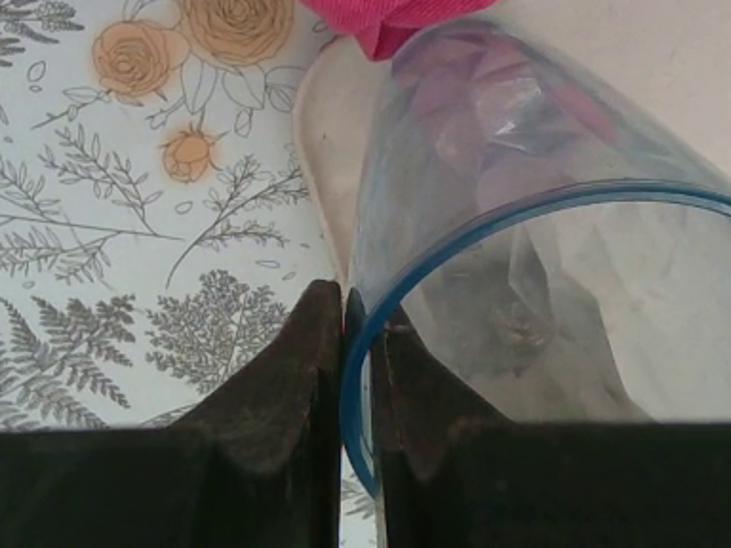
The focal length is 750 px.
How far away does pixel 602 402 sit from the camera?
0.154 m

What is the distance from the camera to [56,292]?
294mm

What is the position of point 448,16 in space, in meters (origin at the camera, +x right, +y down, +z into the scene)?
(0.023, -0.071, 0.200)

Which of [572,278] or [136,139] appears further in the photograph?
[136,139]

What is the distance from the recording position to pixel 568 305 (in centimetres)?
16.0

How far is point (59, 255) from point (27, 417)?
0.080 m

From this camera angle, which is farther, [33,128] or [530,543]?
[33,128]

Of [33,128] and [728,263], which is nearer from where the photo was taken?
[728,263]

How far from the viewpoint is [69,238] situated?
0.284 metres

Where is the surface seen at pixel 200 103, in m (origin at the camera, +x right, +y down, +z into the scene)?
(-0.059, -0.061, 0.262)

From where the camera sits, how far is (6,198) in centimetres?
27.6

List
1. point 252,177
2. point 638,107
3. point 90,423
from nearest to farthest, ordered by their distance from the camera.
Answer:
point 638,107, point 252,177, point 90,423

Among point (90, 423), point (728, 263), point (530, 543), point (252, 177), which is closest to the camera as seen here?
point (530, 543)

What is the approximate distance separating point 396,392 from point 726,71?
0.227m

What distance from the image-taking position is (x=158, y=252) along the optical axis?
0.288 m

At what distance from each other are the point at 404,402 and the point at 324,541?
0.019 metres

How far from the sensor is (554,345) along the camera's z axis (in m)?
0.159

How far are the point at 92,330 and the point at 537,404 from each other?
0.680 ft

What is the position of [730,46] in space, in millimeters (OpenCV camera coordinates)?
(128, -80, 257)

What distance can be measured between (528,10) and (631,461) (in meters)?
0.240

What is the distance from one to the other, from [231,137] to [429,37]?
8.9 centimetres

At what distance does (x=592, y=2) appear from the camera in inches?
9.77

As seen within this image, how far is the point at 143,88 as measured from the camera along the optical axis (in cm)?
25.9
